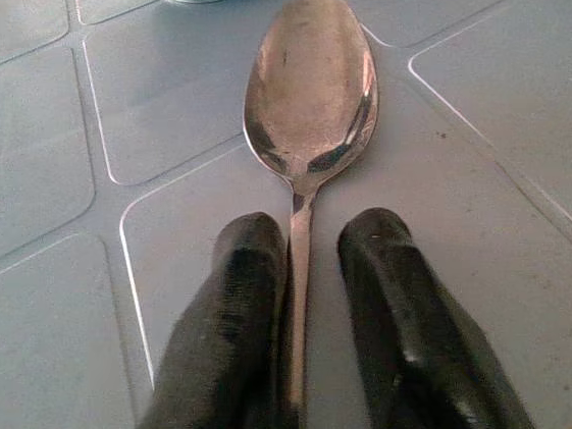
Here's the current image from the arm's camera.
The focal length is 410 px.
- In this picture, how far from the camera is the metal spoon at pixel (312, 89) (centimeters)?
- The estimated depth of the metal spoon at pixel (312, 89) from the camera is 12.7 centimeters.
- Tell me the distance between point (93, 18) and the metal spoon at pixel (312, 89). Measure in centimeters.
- The estimated distance from the metal spoon at pixel (312, 89) to point (93, 18) is 11.5 centimeters.
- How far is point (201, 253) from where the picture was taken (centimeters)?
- The z-distance from the camera to point (201, 253) is 10.8 centimeters.
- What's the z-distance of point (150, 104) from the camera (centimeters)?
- Looking through the camera, point (150, 104) is about 14.3 centimeters away.
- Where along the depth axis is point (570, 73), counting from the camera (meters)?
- Point (570, 73) appears at a camera distance of 0.130 meters.
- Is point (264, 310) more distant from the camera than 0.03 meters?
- yes
